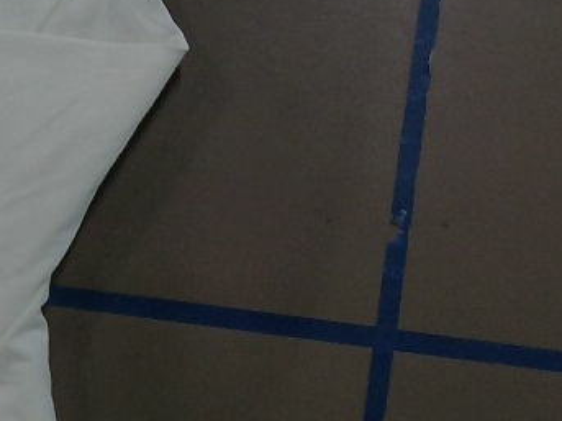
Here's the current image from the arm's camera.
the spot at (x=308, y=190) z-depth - 0.360 metres
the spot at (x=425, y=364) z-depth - 0.355 metres
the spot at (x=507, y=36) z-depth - 0.373 metres
